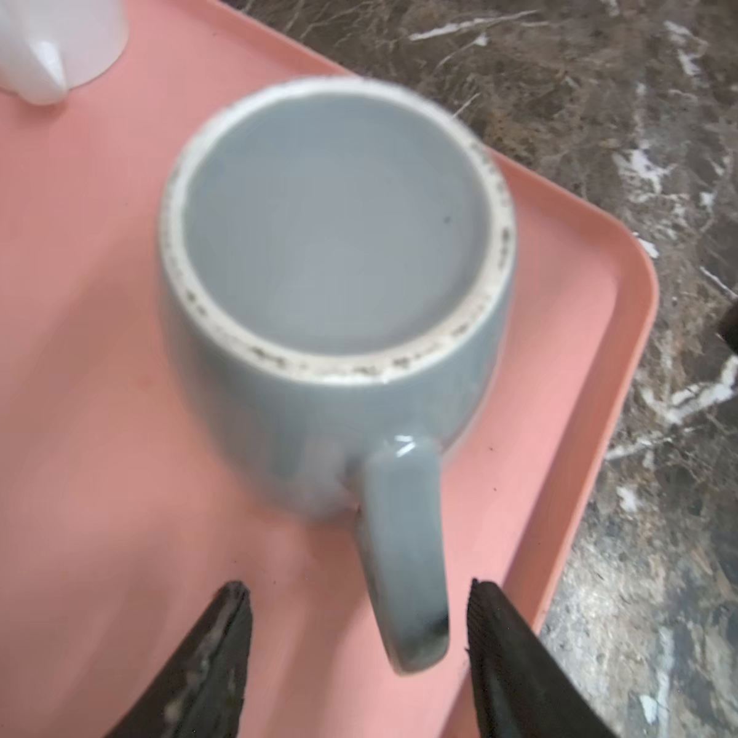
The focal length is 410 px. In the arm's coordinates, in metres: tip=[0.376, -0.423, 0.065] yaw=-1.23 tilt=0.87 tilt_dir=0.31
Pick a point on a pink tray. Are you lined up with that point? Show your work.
Pink tray: pixel (17, 524)
Where the gripper would land if it went straight down: (349, 592)
Offset right in the picture ≈ -0.111 m
Offset up in the picture ≈ 0.020 m
Picture right, in the arm's axes = (cos(yaw), sin(yaw)) = (cos(-1.23), sin(-1.23)) = (0.334, -0.942)
Picture up, in the arm's axes = (-sin(yaw), cos(yaw)) = (0.942, 0.334)
Move = offset right × picture right + offset up × picture up = -0.111 × (0.334, -0.942) + 0.020 × (0.942, 0.334) = (-0.018, 0.111) m
Target = tip + move = (0.376, -0.423) + (-0.018, 0.111) = (0.358, -0.312) m
Length of the move = √((-0.018)² + 0.111²) = 0.112 m
Lined up (within 0.02 m)? 0.112 ≥ 0.02, so no
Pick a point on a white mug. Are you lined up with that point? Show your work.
White mug: pixel (9, 32)
Where the gripper would land if it went straight down: (349, 592)
Offset right in the picture ≈ -0.121 m
Offset up in the picture ≈ 0.168 m
Picture right, in the arm's axes = (cos(yaw), sin(yaw)) = (cos(-1.23), sin(-1.23)) = (0.334, -0.942)
Picture up, in the arm's axes = (-sin(yaw), cos(yaw)) = (0.942, 0.334)
Move = offset right × picture right + offset up × picture up = -0.121 × (0.334, -0.942) + 0.168 × (0.942, 0.334) = (0.118, 0.170) m
Target = tip + move = (0.376, -0.423) + (0.118, 0.170) = (0.494, -0.253) m
Length of the move = √(0.118² + 0.170²) = 0.207 m
Lined up (within 0.02 m)? 0.207 ≥ 0.02, so no
